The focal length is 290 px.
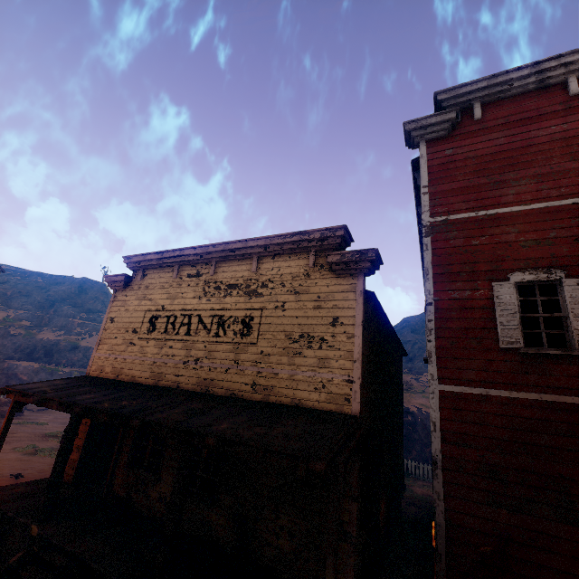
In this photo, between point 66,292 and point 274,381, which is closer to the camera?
point 274,381

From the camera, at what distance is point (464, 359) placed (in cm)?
595

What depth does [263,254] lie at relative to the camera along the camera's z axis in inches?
352

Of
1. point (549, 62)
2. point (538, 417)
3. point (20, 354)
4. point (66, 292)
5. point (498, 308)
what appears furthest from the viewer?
point (66, 292)

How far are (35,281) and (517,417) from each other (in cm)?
7094

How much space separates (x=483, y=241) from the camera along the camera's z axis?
657 centimetres

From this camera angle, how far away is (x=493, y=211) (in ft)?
21.9

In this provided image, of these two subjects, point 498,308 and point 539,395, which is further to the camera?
point 498,308

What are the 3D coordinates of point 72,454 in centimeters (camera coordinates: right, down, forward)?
(-720, 549, 962)

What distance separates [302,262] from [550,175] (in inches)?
237

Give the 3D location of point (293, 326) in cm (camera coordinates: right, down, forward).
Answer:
(11, 98, 777)

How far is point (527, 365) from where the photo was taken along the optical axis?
5480mm

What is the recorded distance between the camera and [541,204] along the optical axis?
6.32 meters

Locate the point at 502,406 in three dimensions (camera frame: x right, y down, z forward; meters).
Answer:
(4.00, 2.20, 5.44)

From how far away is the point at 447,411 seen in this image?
5.77m

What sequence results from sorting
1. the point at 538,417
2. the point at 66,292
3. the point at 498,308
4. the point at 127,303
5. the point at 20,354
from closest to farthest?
the point at 538,417
the point at 498,308
the point at 127,303
the point at 20,354
the point at 66,292

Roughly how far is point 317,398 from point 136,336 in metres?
7.09

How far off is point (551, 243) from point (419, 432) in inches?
892

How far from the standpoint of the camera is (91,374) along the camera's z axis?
10617mm

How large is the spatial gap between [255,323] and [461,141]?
24.3 ft

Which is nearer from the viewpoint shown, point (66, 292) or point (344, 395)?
point (344, 395)

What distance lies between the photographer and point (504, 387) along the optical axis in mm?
5520

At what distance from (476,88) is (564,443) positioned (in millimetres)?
8411
